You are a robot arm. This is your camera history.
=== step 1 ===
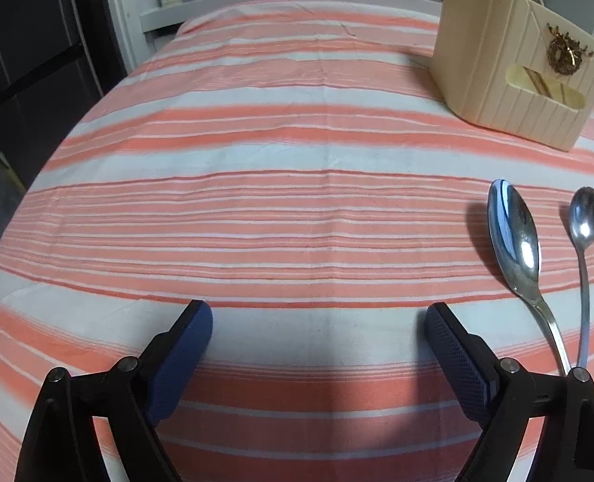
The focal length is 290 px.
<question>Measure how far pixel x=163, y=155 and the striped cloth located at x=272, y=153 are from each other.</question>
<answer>approximately 3.2 inches</answer>
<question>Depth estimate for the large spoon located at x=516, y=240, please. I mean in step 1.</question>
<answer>approximately 4.4 inches</answer>
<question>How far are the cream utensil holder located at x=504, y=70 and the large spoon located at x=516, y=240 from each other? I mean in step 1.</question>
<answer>approximately 5.7 inches</answer>
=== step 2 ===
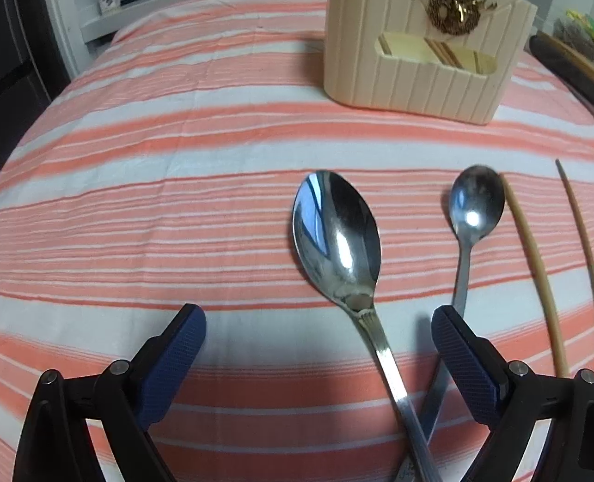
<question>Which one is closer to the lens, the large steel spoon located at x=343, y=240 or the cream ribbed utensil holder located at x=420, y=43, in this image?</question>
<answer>the large steel spoon</answer>
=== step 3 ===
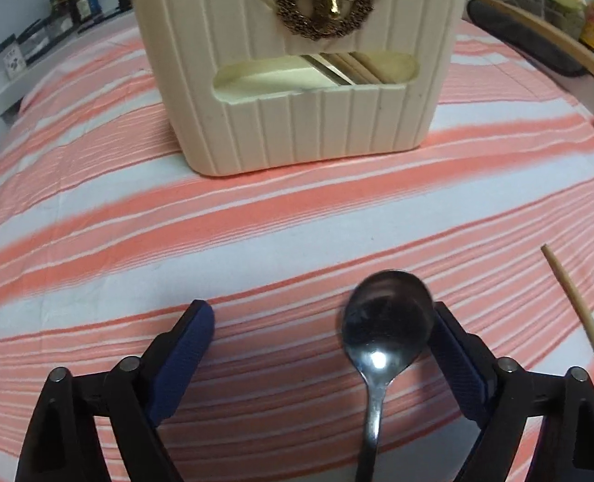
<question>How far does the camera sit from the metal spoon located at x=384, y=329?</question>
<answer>approximately 3.7 inches</answer>
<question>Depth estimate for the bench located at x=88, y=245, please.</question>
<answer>approximately 5.5 inches</answer>
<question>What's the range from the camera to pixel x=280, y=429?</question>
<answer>approximately 3.7 inches</answer>
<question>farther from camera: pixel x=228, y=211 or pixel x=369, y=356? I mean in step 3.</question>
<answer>pixel x=228, y=211</answer>
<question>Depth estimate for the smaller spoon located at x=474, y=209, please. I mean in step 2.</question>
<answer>approximately 5.3 inches</answer>
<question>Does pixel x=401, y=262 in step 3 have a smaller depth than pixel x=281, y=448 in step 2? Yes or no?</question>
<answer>no</answer>
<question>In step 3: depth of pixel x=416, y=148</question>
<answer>approximately 6.4 inches</answer>
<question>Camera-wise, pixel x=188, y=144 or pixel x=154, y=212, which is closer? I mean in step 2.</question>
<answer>pixel x=154, y=212</answer>
